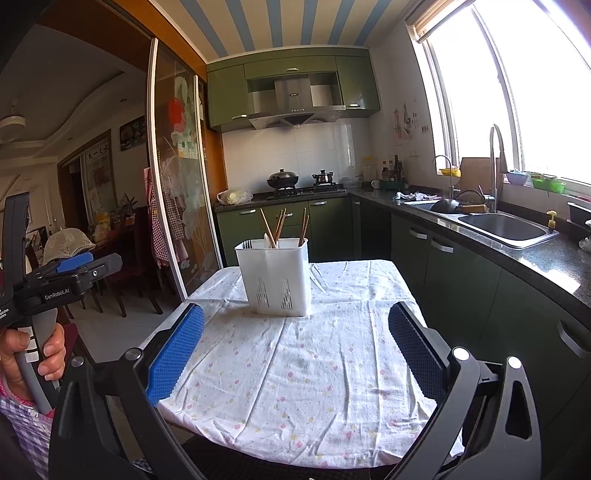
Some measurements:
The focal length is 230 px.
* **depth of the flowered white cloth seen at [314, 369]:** 32 centimetres
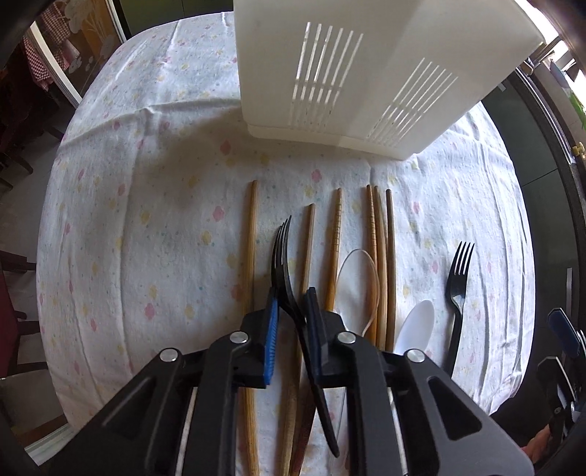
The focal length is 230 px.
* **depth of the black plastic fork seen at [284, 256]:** 13 centimetres
